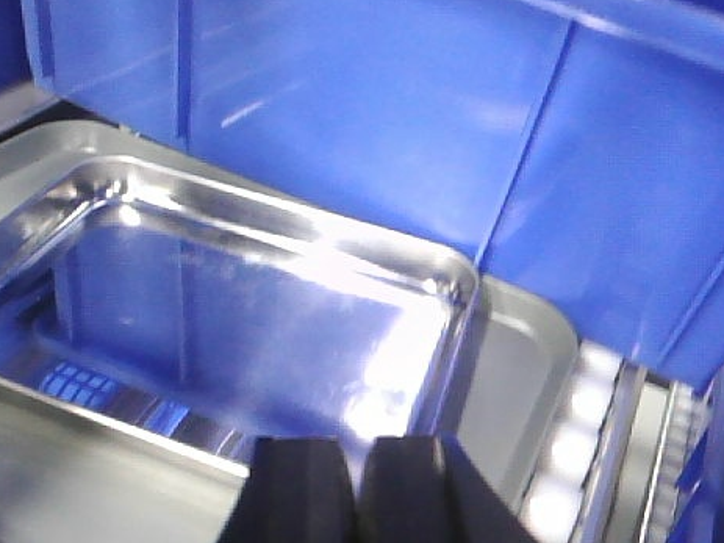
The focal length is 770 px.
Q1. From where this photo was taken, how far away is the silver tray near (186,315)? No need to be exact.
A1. 0.38m

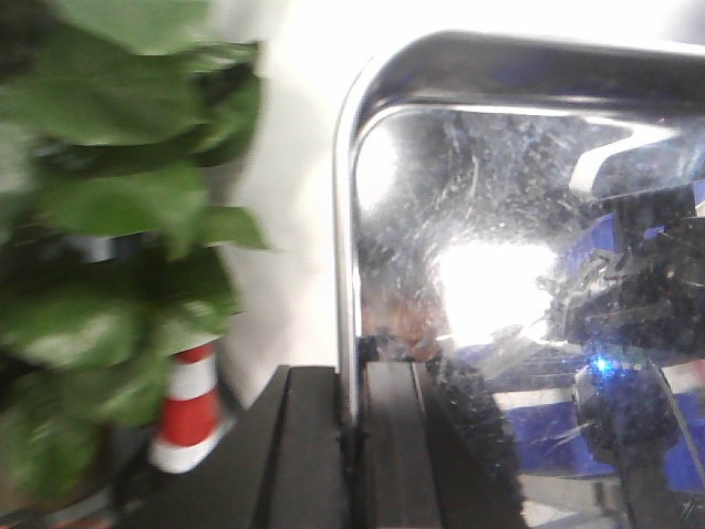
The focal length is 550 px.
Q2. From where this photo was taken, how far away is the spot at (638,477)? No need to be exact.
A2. 0.16m

